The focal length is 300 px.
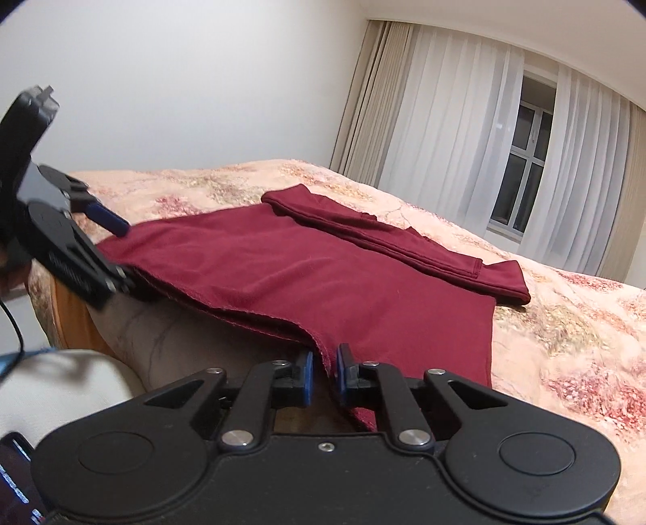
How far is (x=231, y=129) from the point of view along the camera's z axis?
1.747 meters

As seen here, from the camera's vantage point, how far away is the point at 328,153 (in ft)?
9.299

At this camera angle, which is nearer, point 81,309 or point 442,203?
point 81,309

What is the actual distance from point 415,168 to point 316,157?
3.076 ft

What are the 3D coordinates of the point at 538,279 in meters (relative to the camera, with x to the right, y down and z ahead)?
(0.491, 0.003, 0.579)

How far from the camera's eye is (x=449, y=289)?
1.173ft

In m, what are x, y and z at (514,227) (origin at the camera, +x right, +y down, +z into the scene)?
(2.099, -0.560, 2.879)

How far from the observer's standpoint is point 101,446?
43mm

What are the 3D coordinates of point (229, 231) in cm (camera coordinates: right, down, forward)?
(-11.7, -5.6, 34.9)

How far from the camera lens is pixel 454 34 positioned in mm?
2068

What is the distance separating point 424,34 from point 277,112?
182.9cm

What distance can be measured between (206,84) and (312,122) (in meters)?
1.171

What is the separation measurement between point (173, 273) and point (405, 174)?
282.9cm

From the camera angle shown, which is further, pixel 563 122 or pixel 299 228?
pixel 563 122

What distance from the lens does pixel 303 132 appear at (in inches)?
93.76

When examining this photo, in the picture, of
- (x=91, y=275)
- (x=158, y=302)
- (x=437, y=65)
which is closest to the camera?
(x=91, y=275)

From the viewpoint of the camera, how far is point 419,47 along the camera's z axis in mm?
2274

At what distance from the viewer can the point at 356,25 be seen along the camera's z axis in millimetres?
2208

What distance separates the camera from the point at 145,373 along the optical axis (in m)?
0.187

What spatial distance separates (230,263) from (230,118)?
1838 mm

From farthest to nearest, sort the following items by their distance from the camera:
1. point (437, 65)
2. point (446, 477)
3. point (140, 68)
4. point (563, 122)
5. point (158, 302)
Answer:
point (437, 65), point (563, 122), point (140, 68), point (158, 302), point (446, 477)

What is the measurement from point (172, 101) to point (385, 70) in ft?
7.104

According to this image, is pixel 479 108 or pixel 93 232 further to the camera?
pixel 479 108
